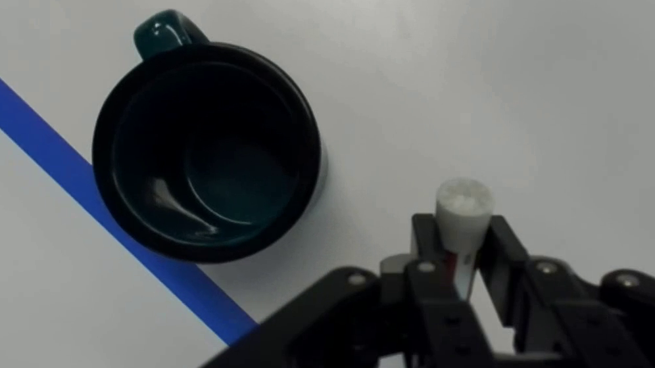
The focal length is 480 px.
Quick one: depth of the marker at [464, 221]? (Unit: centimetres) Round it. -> 16 cm or so.
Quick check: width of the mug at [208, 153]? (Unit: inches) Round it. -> Just about 4 in.
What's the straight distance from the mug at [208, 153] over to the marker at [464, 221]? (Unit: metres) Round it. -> approx 0.20 m
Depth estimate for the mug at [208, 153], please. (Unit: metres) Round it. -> Roughly 0.30 m.
